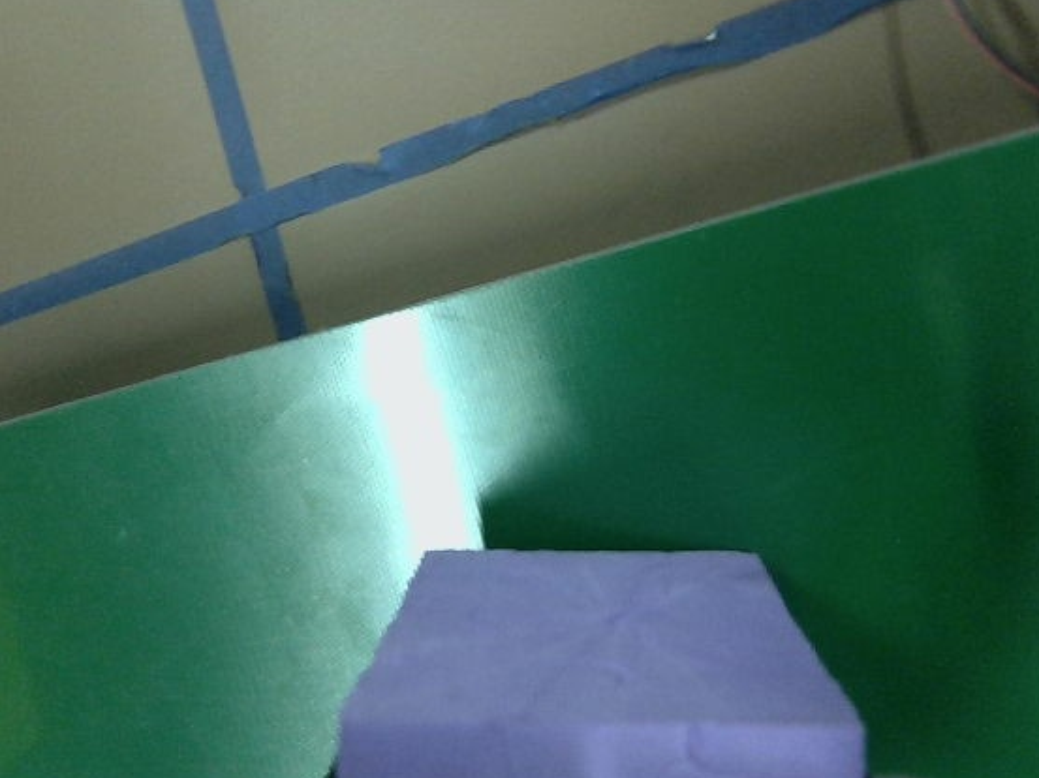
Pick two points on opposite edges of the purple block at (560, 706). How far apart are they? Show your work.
Physical size: about 6.5 cm
Edges: (344, 706), (852, 706)
Size in pixels = 852 - 344 = 508 px
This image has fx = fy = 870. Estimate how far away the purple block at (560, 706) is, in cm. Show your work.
Depth = focal length * physical size / size in pixels = 870 * 6.5 / 508 = 11.1 cm
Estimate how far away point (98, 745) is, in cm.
20.7
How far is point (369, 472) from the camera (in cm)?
16.9
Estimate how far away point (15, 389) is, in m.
0.290
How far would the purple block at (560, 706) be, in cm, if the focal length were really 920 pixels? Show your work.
Depth = focal length * physical size / size in pixels = 920 * 6.5 / 508 = 11.8 cm
